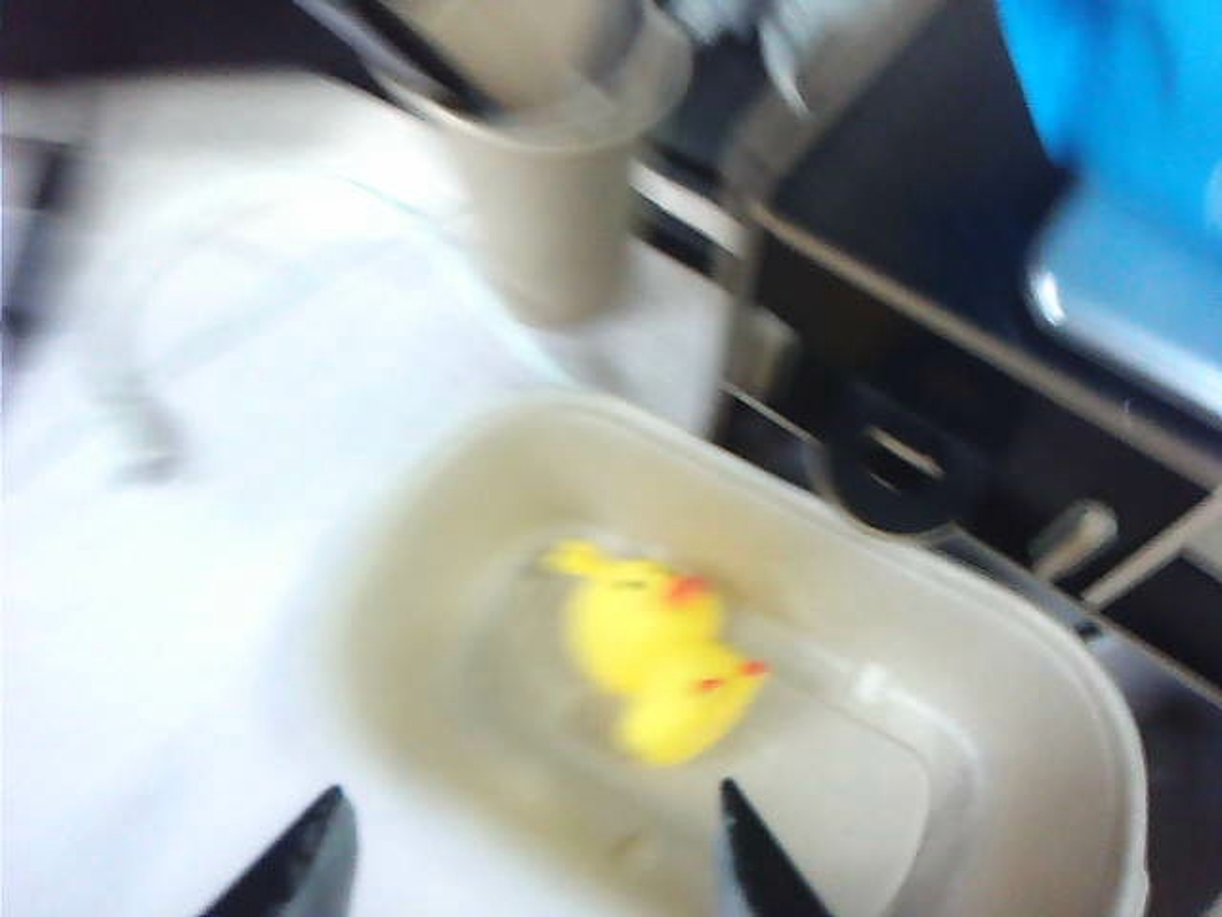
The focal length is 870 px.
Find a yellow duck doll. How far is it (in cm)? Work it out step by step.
Location: (642, 621)
Edge pixels: (587, 677), (714, 592)
Size in the image = sqrt((714 - 587)^2 + (677 - 592)^2) = 153 px
Actual size ≈ 3.9 cm
Distance = focal length * actual size / size in the image = 870 * 3.9 / 153 = 22.2 cm
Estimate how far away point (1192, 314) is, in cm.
15.4
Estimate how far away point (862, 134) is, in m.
0.182
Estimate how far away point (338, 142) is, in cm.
34.3
